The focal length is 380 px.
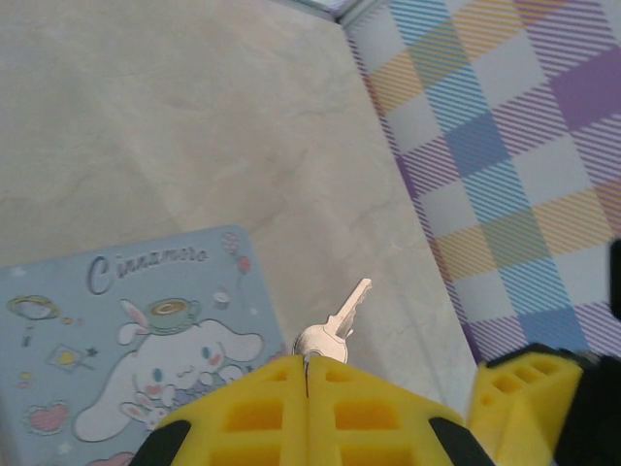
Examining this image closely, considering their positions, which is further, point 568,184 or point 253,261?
point 568,184

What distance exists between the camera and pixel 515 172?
630mm

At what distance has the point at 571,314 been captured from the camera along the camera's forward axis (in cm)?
62.0

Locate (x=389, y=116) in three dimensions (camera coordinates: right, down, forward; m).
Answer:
(0.167, -0.232, 0.753)

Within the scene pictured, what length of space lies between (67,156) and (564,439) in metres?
0.369

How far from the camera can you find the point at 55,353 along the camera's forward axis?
0.646 feet

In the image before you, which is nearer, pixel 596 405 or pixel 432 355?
pixel 596 405

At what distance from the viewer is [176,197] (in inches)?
14.17

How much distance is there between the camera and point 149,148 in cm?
35.6

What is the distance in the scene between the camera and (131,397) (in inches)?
8.48

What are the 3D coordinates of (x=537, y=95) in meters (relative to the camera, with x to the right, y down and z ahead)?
(0.363, -0.217, 0.590)

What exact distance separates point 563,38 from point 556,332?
465 mm

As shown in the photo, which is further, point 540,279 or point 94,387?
point 540,279

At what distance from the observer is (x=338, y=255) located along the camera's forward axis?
0.499 meters

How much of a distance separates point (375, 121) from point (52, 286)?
1.966 feet

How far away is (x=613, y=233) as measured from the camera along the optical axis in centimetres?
56.4

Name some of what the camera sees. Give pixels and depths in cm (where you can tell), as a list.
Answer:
- tin (116,320): 22.2 cm
- desk (146,116): 36.3 cm
- key (335,325)

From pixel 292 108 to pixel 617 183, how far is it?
0.484 m
